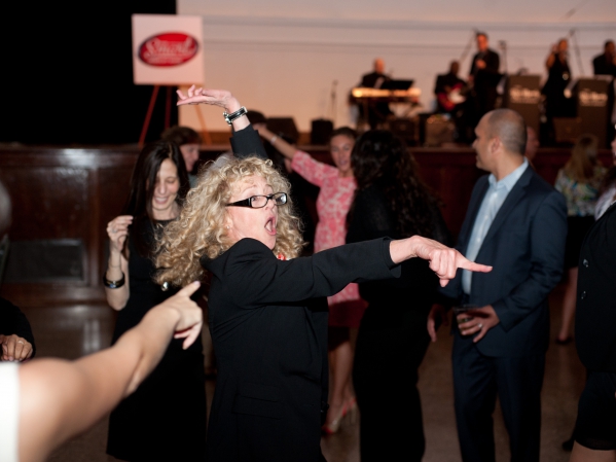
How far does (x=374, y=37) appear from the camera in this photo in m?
12.1

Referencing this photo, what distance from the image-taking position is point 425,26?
12.1 metres

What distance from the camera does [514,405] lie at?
2.81m

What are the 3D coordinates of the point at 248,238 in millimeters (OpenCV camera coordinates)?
(-173, 21, 1884)

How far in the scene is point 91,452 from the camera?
3.58 metres

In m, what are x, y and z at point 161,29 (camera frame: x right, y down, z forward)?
(-1.73, -2.39, 7.70)

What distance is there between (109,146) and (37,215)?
117 cm

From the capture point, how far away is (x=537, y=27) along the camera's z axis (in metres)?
12.2

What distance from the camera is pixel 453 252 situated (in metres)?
1.58

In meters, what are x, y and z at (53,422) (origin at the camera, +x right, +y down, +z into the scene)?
(-0.43, 0.32, 1.10)

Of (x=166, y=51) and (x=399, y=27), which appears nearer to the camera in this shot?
(x=166, y=51)

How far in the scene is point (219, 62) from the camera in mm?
11827

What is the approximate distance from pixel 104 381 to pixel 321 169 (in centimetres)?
341

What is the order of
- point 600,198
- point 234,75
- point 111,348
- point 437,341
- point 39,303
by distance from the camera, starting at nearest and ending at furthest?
point 111,348, point 600,198, point 437,341, point 39,303, point 234,75

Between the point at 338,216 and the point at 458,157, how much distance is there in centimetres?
403

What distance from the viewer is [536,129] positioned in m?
9.99

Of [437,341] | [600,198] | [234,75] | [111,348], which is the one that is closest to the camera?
[111,348]

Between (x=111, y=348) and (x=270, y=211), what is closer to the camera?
(x=111, y=348)

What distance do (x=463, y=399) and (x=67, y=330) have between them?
13.1ft

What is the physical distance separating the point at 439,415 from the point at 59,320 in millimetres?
3777

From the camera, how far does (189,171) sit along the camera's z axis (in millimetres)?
4511

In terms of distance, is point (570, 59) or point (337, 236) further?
point (570, 59)

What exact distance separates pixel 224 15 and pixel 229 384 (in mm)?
10701
